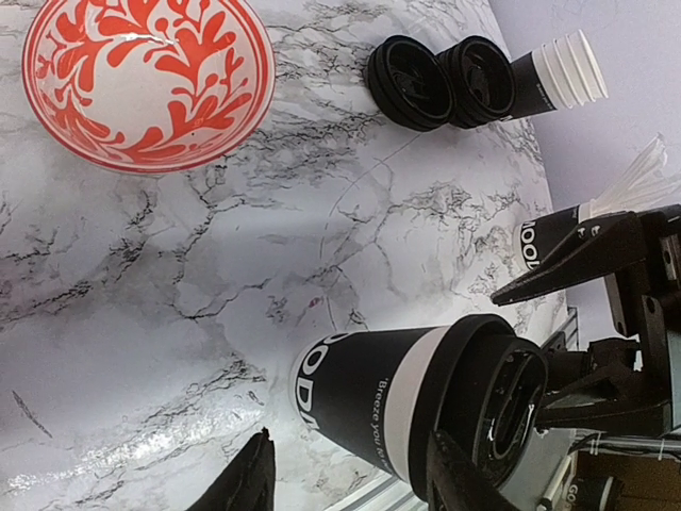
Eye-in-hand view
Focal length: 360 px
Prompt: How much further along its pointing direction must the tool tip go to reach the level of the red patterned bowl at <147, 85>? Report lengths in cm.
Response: 11.5 cm

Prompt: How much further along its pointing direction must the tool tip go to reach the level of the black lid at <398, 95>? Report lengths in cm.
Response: 22.4 cm

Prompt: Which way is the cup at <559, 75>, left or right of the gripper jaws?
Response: right

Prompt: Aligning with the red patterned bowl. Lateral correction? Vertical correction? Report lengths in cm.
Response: left: 10.7 cm / up: 10.8 cm

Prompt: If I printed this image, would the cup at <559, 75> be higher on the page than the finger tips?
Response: yes

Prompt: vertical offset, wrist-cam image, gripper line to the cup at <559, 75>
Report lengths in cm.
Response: up: 14.7 cm

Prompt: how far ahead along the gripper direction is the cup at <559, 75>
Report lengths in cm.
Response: 31.7 cm

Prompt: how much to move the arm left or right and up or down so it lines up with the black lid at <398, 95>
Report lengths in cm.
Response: right: 3.8 cm / up: 9.8 cm

